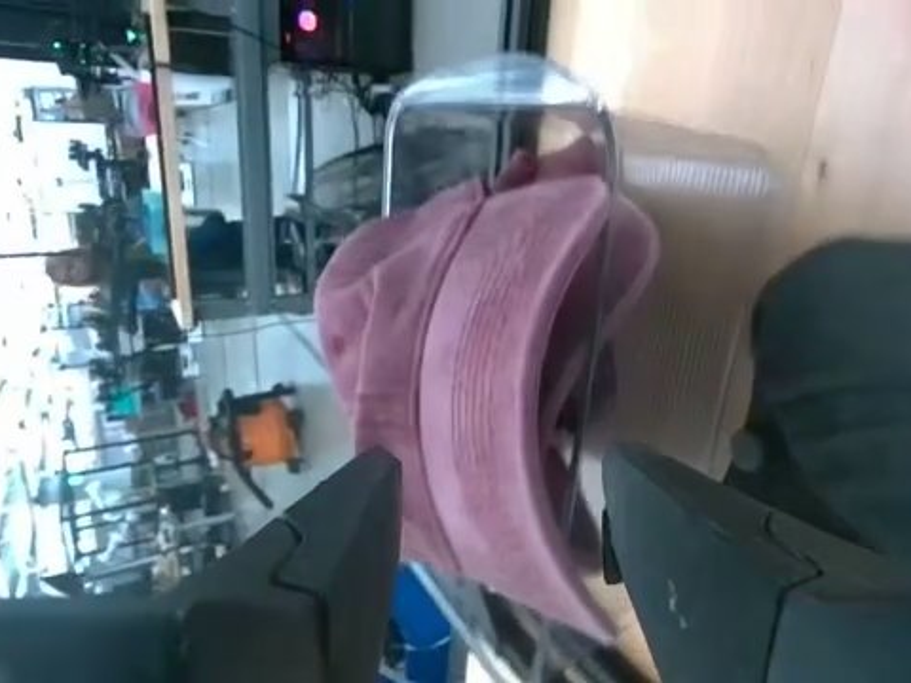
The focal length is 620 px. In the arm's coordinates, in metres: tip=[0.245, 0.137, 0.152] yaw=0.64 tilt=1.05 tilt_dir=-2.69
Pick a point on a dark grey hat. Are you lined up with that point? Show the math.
Dark grey hat: at (891, 418)
Spot straight below the gripper: (860, 374)
Gap right in the image ≈ 0.010 m
Gap up in the image ≈ -0.010 m
Image right, in the arm's axes = (cos(yaw), sin(yaw)) = (cos(0.64), sin(0.64)) = (0.802, 0.597)
Image up, in the arm's axes = (-sin(yaw), cos(yaw)) = (-0.597, 0.802)
Move = gap right × image right + gap up × image up = 0.010 × (0.802, 0.597) + (-0.010) × (-0.597, 0.802) = (0.014, -0.002) m
Target = tip + move = (0.245, 0.137) + (0.014, -0.002) = (0.259, 0.135) m
Distance to move = √(0.014² + (-0.002)²) = 0.014 m
Lined up (within 0.02 m)? 0.014 < 0.02, so yes
